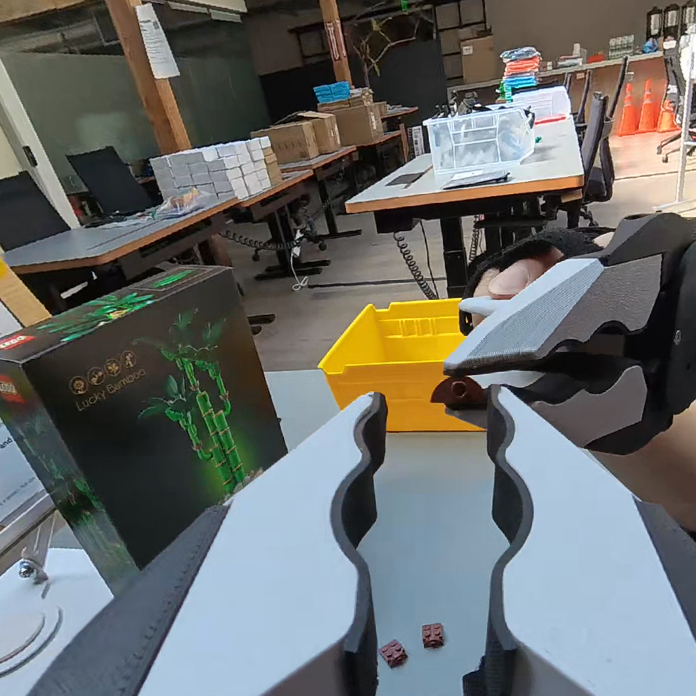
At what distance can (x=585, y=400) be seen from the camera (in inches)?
6.81

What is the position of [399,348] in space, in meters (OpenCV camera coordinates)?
(0.090, 0.009, 0.860)

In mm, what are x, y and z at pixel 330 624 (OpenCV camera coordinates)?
(-2, 38, 69)

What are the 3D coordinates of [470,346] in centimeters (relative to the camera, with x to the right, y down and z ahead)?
(3.6, 0.1, 15.3)

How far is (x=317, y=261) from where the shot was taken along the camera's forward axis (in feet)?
15.748

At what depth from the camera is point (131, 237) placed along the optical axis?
8.589 feet

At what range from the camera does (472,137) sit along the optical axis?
2.055 meters

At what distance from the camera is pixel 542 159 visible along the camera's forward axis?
6.616ft

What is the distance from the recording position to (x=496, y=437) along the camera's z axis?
0.119 m

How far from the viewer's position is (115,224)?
9.995 ft

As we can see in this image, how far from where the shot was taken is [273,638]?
0.069 m

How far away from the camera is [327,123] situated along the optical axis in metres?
5.117
